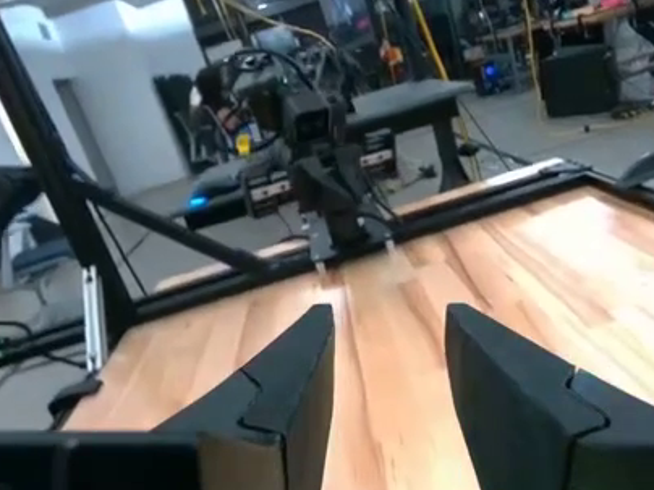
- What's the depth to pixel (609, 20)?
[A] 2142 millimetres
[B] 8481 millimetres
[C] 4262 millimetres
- [C]
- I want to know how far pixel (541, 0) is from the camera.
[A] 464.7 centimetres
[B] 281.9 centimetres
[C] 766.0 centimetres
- [A]
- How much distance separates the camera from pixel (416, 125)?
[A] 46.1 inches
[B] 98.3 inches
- [A]
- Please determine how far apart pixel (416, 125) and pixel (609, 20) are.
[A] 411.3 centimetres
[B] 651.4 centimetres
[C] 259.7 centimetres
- [A]
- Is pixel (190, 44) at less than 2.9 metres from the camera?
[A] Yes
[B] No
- [B]
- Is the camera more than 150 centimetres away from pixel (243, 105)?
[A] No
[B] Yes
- [A]
